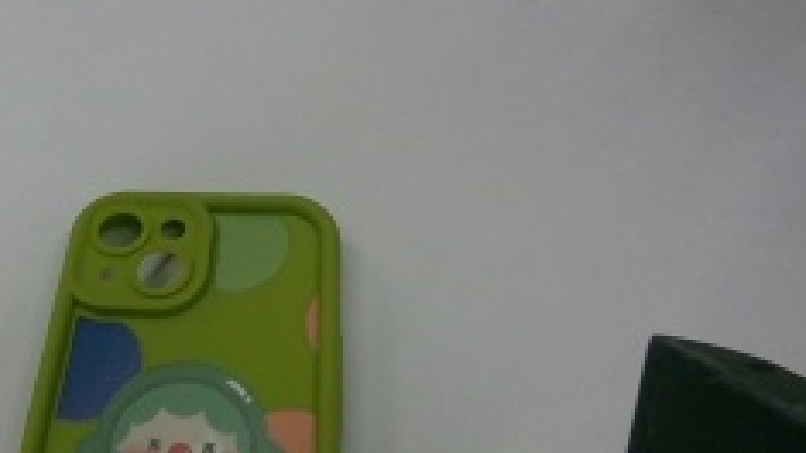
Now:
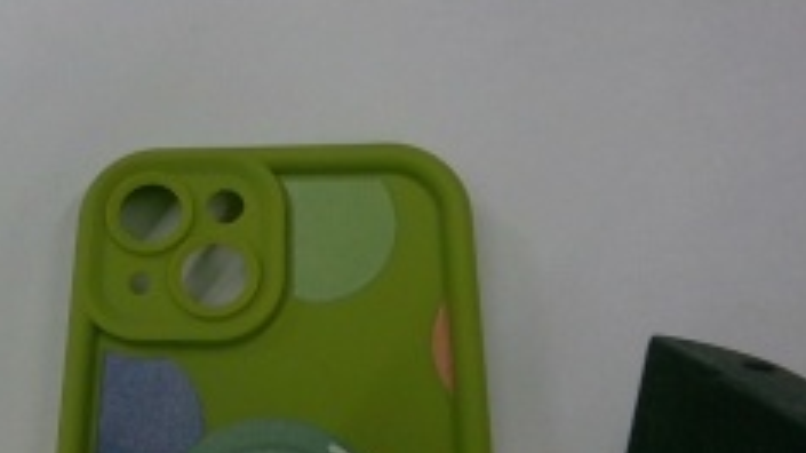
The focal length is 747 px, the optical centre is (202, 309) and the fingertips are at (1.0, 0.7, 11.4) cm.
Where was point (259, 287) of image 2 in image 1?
[189, 278]
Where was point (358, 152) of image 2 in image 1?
[266, 200]
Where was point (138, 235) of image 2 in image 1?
[110, 245]
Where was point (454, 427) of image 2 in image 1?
[316, 372]
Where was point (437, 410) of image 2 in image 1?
[304, 361]
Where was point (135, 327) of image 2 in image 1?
[101, 299]
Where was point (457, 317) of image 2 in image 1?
[324, 304]
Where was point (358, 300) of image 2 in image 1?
[257, 291]
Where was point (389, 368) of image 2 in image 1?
[275, 334]
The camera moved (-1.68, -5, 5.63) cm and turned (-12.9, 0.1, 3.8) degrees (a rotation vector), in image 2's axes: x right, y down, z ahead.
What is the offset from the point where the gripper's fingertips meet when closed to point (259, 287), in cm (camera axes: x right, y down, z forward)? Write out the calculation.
Same point in image 1: (189, 278)
Lens distortion: small
Without the rotation = (189, 278) rotated by (12.9, -0.1, -3.8) degrees = (179, 106)
Disparity in y = 106 - 287 = -181 px
Pixels from centre = 106 - 309 = -203 px
Depth = (focal length · move down - pixels from centre · move ahead) / disparity = (747 · (-5) - (-203) · 5.63) / (-181) = (-3735 - (-1142.89)) / (-181) = -2592.11 / (-181) = 14.3 cm
Right of the camera = (x - centre x) · depth / focal length = (259 - 202) · 14.3 / 747 = 1.1 cm
Down from the camera = (y - centre y) · depth / focal length = (287 - 309) · 14.3 / 747 = -0.4 cm
Offset = (right, down, depth) - fingertips = (1.1, -0.4, 14.3) - (1.0, 0.7, 11.4) = (0.1, -1.1, 2.9) cm
Would the fingertips close on that exact spot? no
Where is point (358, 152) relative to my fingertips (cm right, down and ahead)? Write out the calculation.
Same point in image 1: (266, 200)
Lens distortion: small
Without the rotation = (266, 200) rotated by (12.9, -0.1, -3.8) degrees = (255, 15)
Disparity in y = 15 - 152 = -137 px
Pixels from centre = 15 - 309 = -294 px
Depth = (focal length · move down - pixels from centre · move ahead) / disparity = (747 · (-5) - (-294) · 5.63) / (-137) = (-3735 - (-1655.22)) / (-137) = -2079.78 / (-137) = 15.2 cm
Right of the camera = (x - centre x) · depth / focal length = (358 - 202) · 15.2 / 747 = 3.2 cm
Down from the camera = (y - centre y) · depth / focal length = (152 - 309) · 15.2 / 747 = -3.2 cm
Offset = (right, down, depth) - fingertips = (3.2, -3.2, 15.2) - (1.0, 0.7, 11.4) = (2.2, -3.9, 3.8) cm
Would the fingertips close on that exact spot? no
